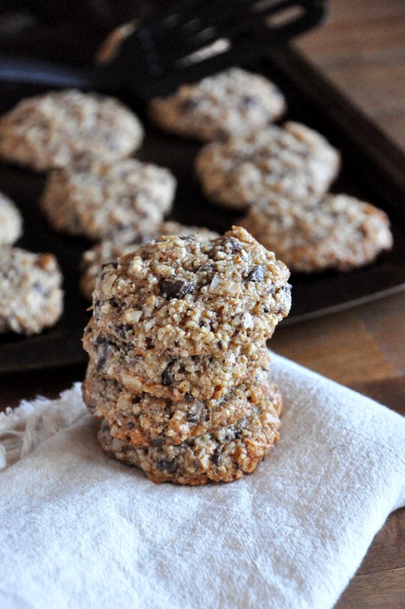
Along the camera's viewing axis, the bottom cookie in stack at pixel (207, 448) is 0.41 m out.
